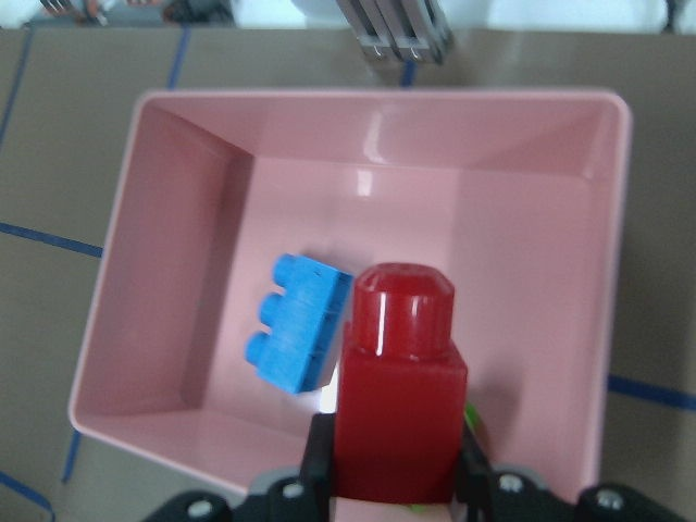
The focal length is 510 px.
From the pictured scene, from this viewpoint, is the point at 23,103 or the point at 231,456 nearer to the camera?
the point at 231,456

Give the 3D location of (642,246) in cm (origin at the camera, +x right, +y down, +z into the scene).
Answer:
(18.6, -1.0, 32.0)

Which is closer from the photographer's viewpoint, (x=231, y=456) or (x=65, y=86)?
(x=231, y=456)

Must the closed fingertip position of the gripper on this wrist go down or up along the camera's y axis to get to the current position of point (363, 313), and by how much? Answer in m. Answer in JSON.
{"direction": "up", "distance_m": 0.045}

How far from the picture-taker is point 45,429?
500 millimetres

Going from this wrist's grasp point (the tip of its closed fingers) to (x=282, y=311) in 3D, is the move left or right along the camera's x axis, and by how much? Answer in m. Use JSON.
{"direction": "left", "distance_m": 0.061}

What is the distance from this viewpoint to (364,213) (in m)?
0.39

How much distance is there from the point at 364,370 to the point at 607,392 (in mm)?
254

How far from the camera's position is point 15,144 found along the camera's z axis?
57.2cm

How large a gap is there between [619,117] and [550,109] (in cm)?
3.2

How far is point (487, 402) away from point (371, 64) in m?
0.28

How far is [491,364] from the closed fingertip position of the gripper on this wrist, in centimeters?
19.8

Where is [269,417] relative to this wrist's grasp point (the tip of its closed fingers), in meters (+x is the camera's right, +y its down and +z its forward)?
(-0.075, 0.063, 0.233)

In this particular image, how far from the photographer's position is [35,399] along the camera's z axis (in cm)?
51.3

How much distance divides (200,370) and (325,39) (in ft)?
0.99

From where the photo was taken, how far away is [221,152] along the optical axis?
16.70 inches

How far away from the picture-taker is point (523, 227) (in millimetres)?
345

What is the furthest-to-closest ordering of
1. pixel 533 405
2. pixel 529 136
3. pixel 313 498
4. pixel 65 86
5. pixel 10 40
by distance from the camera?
pixel 10 40 → pixel 65 86 → pixel 533 405 → pixel 529 136 → pixel 313 498

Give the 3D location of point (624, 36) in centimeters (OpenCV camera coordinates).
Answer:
(18.8, -15.4, 34.3)

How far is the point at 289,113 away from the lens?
32.8cm

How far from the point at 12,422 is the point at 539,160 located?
1.833 feet

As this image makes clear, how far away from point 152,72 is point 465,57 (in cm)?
31.7

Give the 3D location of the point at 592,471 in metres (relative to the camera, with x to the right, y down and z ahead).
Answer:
(0.110, 0.095, 0.229)

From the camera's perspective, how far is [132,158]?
1.148 ft

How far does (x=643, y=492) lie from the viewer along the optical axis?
29.9 cm

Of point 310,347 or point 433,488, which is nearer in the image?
point 433,488

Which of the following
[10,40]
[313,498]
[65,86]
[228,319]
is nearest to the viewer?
[313,498]
